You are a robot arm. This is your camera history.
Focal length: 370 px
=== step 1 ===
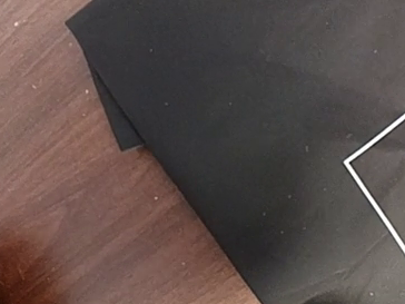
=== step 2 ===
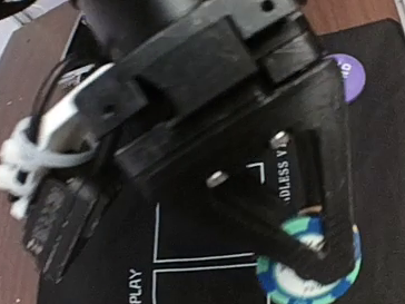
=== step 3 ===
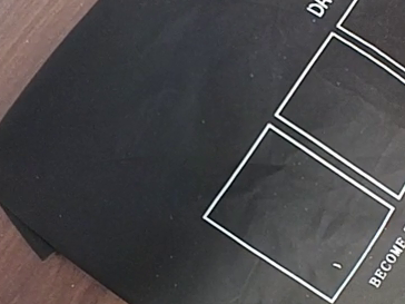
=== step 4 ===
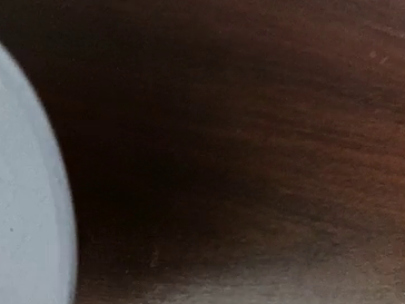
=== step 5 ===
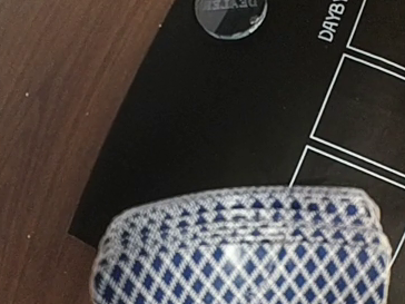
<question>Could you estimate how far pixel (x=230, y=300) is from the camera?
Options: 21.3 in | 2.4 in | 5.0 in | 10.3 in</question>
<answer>2.4 in</answer>
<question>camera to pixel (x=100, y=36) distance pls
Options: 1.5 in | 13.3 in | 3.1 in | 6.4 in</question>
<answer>13.3 in</answer>
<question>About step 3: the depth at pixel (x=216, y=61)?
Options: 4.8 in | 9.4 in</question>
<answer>9.4 in</answer>
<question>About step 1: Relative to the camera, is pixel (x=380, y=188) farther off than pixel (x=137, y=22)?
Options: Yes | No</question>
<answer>No</answer>
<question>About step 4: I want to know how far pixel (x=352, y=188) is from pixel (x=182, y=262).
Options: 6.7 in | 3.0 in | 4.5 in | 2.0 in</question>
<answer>3.0 in</answer>
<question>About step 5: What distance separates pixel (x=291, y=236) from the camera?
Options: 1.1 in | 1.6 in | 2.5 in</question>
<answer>2.5 in</answer>
